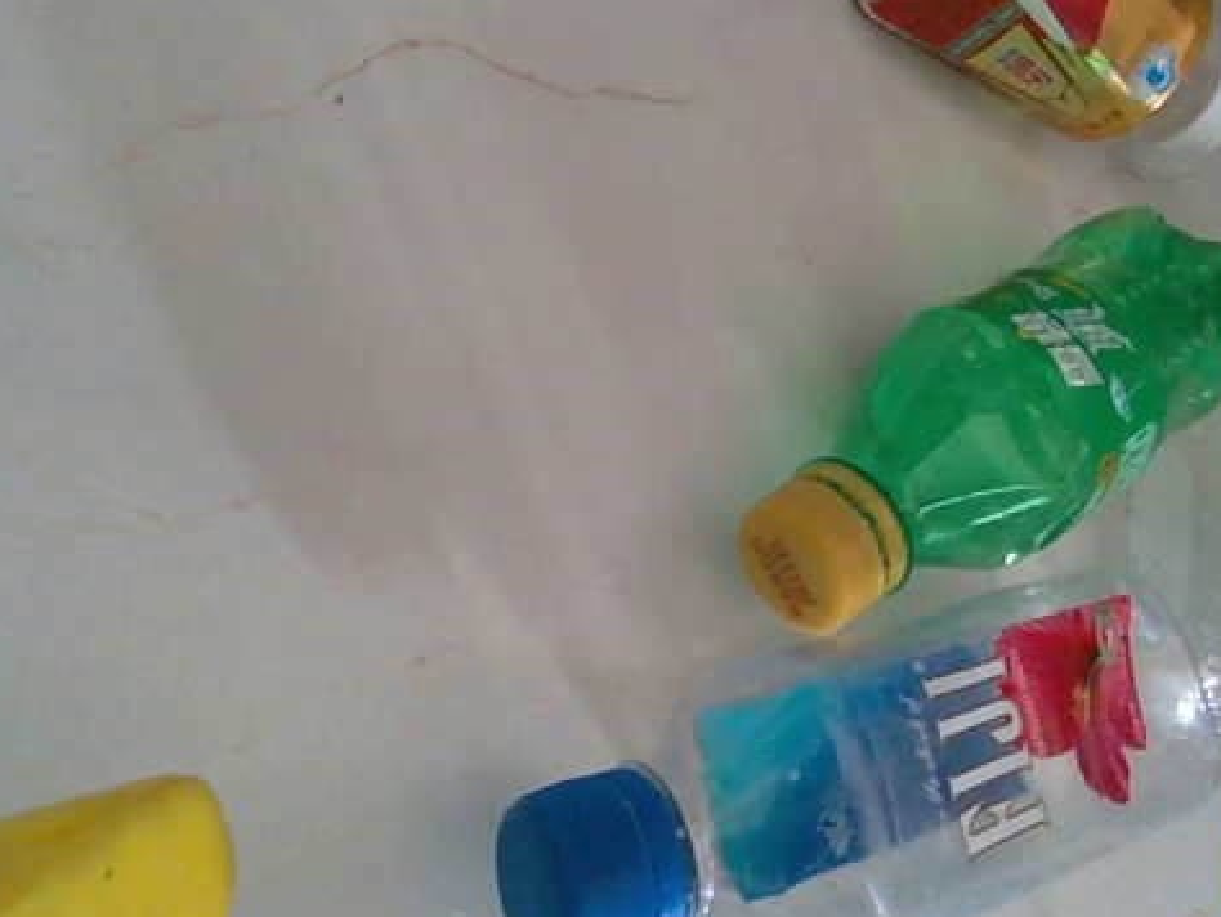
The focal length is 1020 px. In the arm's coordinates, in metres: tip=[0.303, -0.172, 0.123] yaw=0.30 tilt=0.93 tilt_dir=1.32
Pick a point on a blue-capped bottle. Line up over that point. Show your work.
Blue-capped bottle: pixel (848, 797)
Going straight down, the gripper lands at: (388, 802)
Offset right in the picture ≈ 0.060 m
Offset up in the picture ≈ 0.000 m
Picture right, in the arm's axes = (cos(yaw), sin(yaw)) = (cos(0.30), sin(0.30)) = (0.955, 0.296)
Picture up, in the arm's axes = (-sin(yaw), cos(yaw)) = (-0.296, 0.955)
Move = offset right × picture right + offset up × picture up = 0.060 × (0.955, 0.296) + 0.000 × (-0.296, 0.955) = (0.057, 0.018) m
Target = tip + move = (0.303, -0.172) + (0.057, 0.018) = (0.360, -0.154) m
Distance to move = √(0.057² + 0.018²) = 0.060 m
Lined up before moving (within 0.02 m)? 0.060 ≥ 0.02, so no
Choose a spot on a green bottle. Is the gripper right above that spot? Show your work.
Green bottle: pixel (1018, 400)
Going straight down, the gripper lands at: (388, 802)
Offset right in the picture ≈ 0.106 m
Offset up in the picture ≈ 0.078 m
Picture right, in the arm's axes = (cos(yaw), sin(yaw)) = (cos(0.30), sin(0.30)) = (0.955, 0.296)
Picture up, in the arm's axes = (-sin(yaw), cos(yaw)) = (-0.296, 0.955)
Move = offset right × picture right + offset up × picture up = 0.106 × (0.955, 0.296) + 0.078 × (-0.296, 0.955) = (0.078, 0.106) m
Target = tip + move = (0.303, -0.172) + (0.078, 0.106) = (0.381, -0.066) m
Distance to move = √(0.078² + 0.106²) = 0.132 m
Lined up (within 0.02 m)? 0.132 ≥ 0.02, so no
